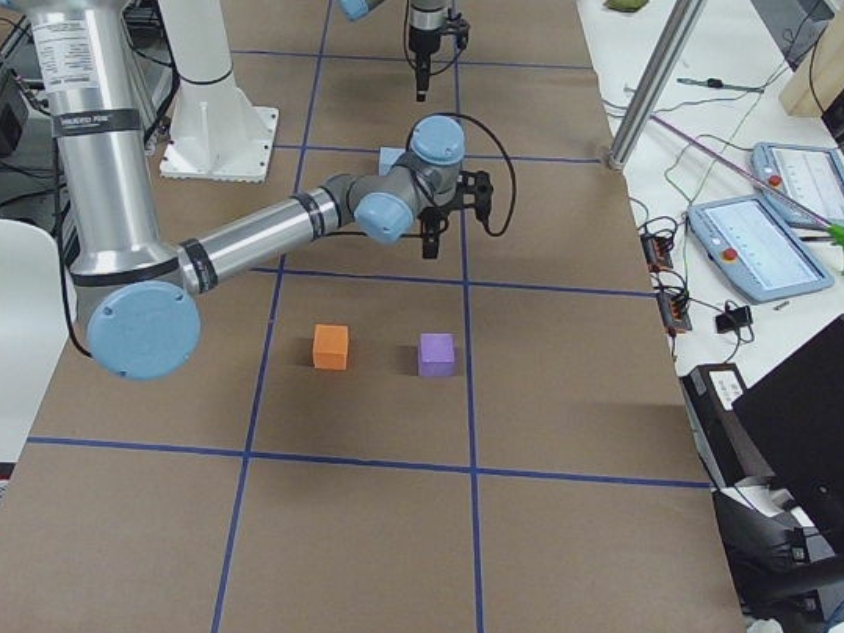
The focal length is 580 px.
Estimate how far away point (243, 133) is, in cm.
143.8
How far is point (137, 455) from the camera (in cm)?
101.6
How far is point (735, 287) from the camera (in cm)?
133.9
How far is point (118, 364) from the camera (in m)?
0.62
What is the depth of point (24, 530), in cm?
94.8
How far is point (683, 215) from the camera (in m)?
1.48
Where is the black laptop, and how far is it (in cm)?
(804, 415), 86.2 cm
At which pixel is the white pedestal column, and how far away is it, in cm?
(215, 129), 136.4 cm
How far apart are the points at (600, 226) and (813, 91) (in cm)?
91.2
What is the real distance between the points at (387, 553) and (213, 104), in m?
1.01
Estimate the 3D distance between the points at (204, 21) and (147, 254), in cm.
74.0
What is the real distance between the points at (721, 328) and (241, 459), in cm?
106.3
